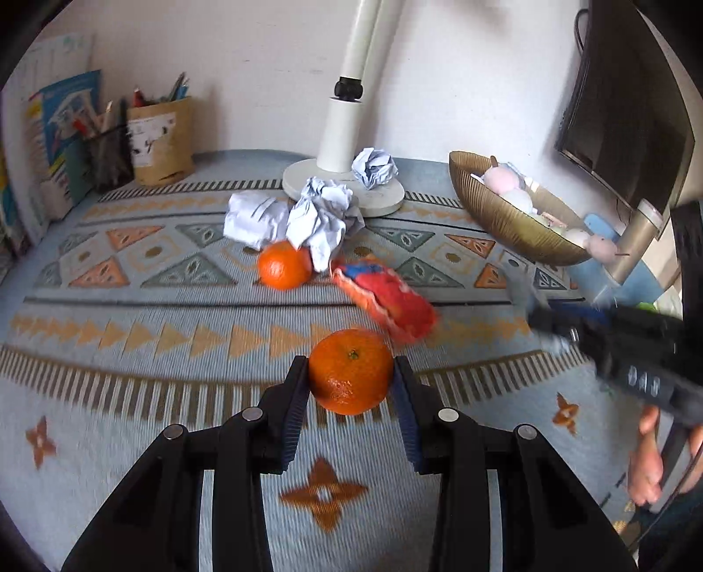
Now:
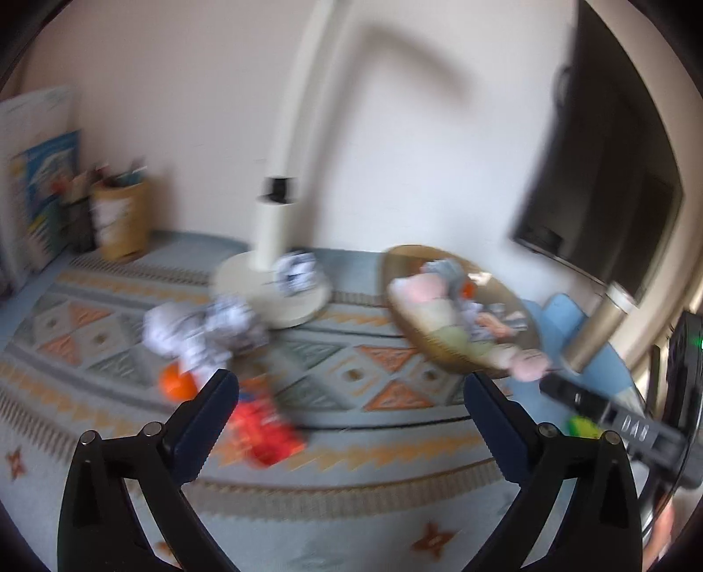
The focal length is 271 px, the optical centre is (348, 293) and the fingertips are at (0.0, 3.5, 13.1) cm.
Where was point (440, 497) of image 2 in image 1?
[555, 371]
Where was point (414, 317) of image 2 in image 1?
[505, 201]
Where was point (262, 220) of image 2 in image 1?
[334, 118]
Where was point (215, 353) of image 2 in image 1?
[329, 220]
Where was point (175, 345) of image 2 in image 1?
[270, 226]
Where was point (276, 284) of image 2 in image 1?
[356, 178]
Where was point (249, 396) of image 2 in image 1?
[373, 267]
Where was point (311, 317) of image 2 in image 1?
[396, 207]
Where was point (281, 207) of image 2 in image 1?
[354, 105]
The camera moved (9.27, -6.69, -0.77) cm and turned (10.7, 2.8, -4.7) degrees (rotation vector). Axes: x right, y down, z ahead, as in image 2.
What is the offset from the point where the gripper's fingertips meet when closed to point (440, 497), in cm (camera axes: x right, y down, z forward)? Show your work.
Match in image 1: (555, 371)
Lens distortion: too large to triangulate
Depth ≈ 18.4 cm
Right of the camera ≈ 8.3 cm
Down from the camera ≈ 18.6 cm
Offset = (right, down, depth) − fingertips = (8.3, 18.6, 18.4) − (0.0, 3.5, 13.1) = (8.3, 15.1, 5.3) cm
Between the fingers? no
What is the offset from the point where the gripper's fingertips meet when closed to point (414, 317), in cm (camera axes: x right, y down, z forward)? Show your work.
Match in image 1: (505, 201)
Lens distortion: too large to triangulate
Depth ≈ 30.1 cm
Right of the camera ≈ 7.6 cm
Down from the camera ≈ 2.8 cm
Offset = (right, down, depth) − fingertips = (7.6, 2.8, 30.1) − (0.0, 3.5, 13.1) = (7.6, -0.7, 17.0) cm
Between the fingers? no
